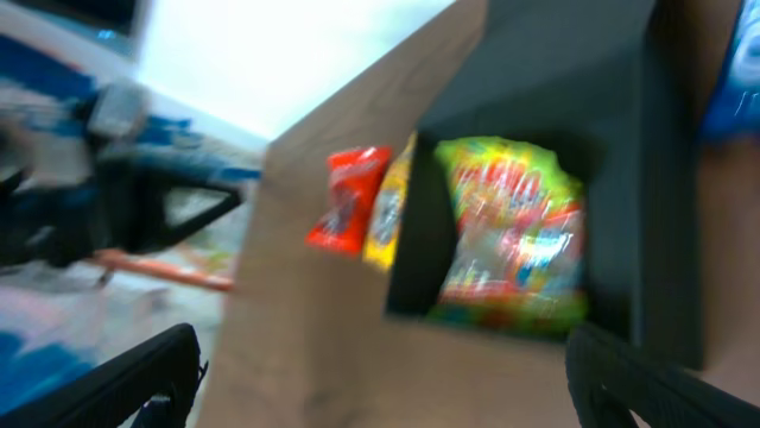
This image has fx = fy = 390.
To line the gripper up with the blue pack located at <732, 118>, it needs to move 200 mm right.
Looking through the wrist camera, the vertical separation between the gripper's forward line and the blue pack located at <732, 118> is 30 mm up.
In the pointing direction, the distance still to close between the jaws and the blue pack located at <732, 118> is 148 mm.
